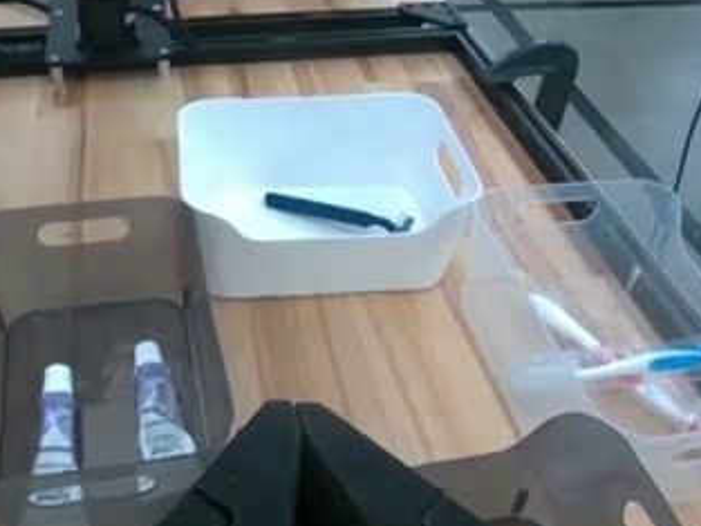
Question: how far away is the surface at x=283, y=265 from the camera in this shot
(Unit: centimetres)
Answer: 48 centimetres

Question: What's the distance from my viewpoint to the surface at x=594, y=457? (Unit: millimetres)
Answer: 355 millimetres

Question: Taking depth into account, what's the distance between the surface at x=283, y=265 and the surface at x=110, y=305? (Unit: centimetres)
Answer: 12 centimetres

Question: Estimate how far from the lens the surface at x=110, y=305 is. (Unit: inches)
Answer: 19 inches

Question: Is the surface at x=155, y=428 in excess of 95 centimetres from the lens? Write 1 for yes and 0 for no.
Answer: 0

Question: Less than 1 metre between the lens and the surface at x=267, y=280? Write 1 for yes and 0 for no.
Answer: 1

